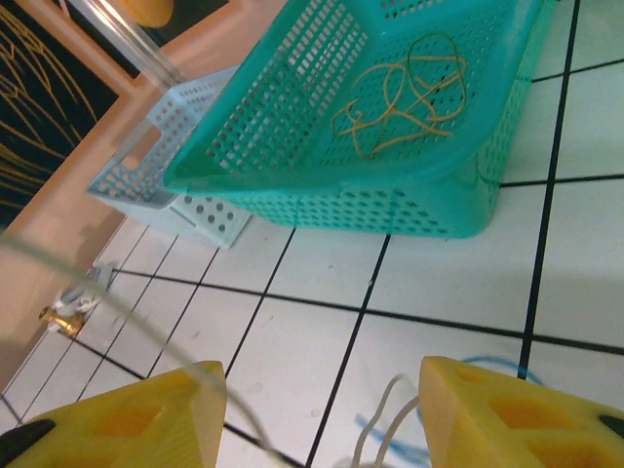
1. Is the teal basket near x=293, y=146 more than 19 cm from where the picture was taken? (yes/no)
Yes.
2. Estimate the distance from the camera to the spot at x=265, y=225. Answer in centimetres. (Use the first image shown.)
About 38.0 cm.
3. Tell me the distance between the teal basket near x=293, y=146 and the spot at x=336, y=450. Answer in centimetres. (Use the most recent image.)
About 26.9 cm, straight-line.
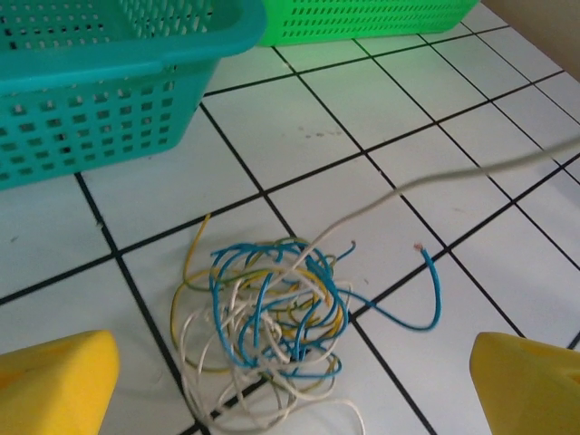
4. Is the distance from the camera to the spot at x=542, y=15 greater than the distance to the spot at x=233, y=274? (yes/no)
Yes.
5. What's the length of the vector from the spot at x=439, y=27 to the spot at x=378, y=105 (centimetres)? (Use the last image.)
Approximately 18.2 cm.
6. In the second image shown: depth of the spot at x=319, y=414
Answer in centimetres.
About 18.4 cm.
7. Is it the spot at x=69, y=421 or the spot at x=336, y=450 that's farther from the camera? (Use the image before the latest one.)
The spot at x=336, y=450.
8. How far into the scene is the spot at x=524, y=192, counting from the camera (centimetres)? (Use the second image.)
It's roughly 32.1 cm from the lens.
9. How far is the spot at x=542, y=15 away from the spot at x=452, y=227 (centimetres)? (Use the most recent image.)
My estimate is 46.8 cm.
